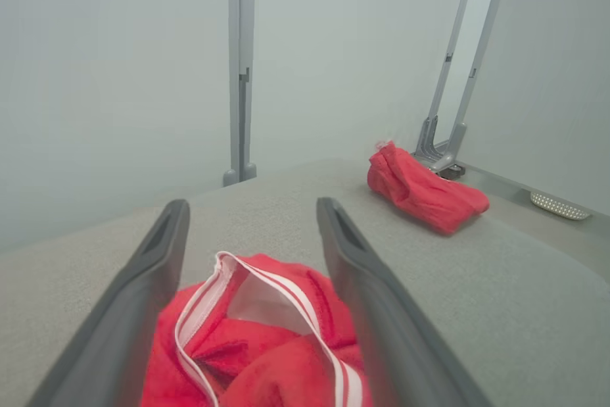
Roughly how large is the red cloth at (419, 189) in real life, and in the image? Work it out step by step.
Actual size: about 14.8 cm
Opposite edges: (370, 162), (470, 217)
Size in the image = sqrt((470 - 370)^2 + (217 - 162)^2) = 114 px
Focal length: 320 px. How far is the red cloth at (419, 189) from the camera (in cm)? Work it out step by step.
Distance = focal length * actual size / size in the image = 320 * 14.8 / 114 = 41.5 cm
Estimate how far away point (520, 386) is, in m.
0.260
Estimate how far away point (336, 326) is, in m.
0.194
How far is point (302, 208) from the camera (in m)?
0.467
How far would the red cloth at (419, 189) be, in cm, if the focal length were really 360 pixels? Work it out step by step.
Distance = focal length * actual size / size in the image = 360 * 14.8 / 114 = 46.7 cm
